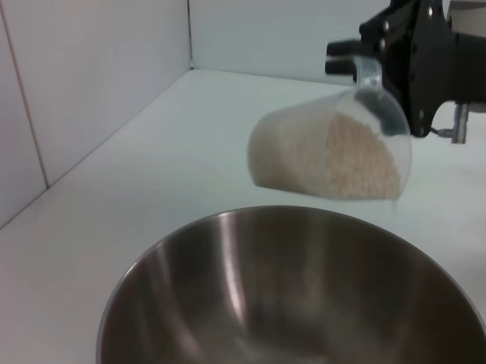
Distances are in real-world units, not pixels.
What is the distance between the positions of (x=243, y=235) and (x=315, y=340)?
3.76 inches

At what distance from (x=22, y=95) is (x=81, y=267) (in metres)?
0.182

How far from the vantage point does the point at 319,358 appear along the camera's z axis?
1.181ft

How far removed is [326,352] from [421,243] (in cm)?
16.9

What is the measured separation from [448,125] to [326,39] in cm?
22.6

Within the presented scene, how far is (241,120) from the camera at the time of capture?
0.691m

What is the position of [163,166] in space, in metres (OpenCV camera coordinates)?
(-0.097, -0.019, 0.590)

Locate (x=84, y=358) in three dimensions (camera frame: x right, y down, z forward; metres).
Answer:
(-0.119, 0.132, 0.366)

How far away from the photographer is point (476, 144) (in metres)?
0.634

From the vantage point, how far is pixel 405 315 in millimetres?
342

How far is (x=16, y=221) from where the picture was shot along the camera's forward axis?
49.9 centimetres

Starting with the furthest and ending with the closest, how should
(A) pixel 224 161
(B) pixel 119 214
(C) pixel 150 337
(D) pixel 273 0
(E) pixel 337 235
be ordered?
(D) pixel 273 0 > (A) pixel 224 161 > (B) pixel 119 214 > (E) pixel 337 235 > (C) pixel 150 337

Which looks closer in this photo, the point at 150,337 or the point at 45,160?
the point at 150,337

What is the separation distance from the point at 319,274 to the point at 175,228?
0.561 ft

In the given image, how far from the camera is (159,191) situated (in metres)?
0.545

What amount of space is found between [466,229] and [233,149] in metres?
0.283

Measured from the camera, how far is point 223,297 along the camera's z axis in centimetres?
37.6

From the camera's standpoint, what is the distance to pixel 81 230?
48.8 cm

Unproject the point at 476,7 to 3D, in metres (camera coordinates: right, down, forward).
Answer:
(0.705, -0.528, 1.499)

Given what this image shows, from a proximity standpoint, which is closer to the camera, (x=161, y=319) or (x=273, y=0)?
(x=161, y=319)

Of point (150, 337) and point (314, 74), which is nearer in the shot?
point (150, 337)

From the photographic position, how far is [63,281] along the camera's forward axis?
0.430 m

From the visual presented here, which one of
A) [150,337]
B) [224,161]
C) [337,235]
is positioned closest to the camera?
[150,337]
